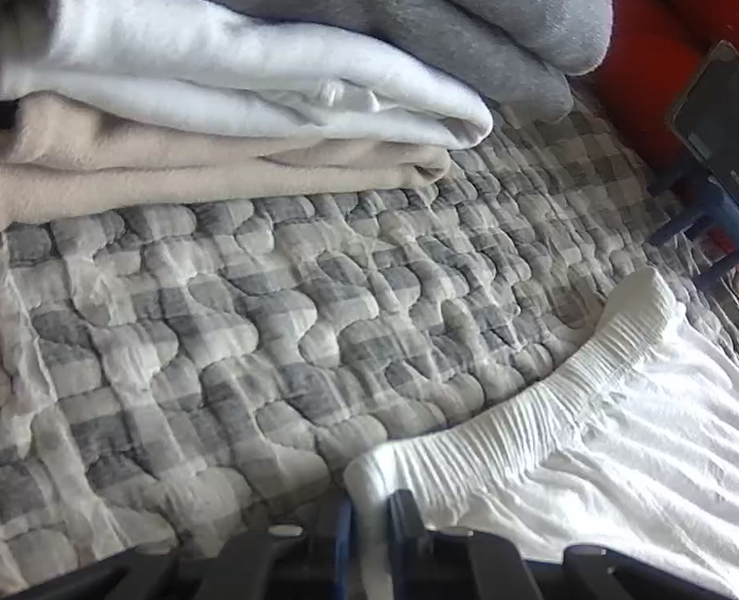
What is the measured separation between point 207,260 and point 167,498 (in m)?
0.080

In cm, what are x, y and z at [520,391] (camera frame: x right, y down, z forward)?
(5.9, 3.5, 23.0)

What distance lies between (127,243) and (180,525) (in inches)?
3.51

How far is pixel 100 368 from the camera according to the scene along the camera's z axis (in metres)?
0.149

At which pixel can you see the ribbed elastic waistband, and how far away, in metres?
[544,410], 0.210 metres

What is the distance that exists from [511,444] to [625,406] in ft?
0.266

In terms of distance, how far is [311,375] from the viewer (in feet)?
0.602

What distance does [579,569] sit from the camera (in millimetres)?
85

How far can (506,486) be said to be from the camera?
0.185m

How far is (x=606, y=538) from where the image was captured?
0.614 feet

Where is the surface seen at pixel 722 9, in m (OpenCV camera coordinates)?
(0.284, -0.245, 0.391)

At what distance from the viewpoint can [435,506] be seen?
0.551ft

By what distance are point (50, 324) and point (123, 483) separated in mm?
49

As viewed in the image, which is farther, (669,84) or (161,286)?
(669,84)

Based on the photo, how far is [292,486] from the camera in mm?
159

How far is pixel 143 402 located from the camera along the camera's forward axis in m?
0.150

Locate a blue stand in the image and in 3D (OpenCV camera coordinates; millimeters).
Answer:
[735, 220], at (233, -56, 336)

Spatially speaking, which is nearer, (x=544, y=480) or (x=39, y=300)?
(x=39, y=300)

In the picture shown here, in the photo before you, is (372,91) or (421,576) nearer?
(421,576)
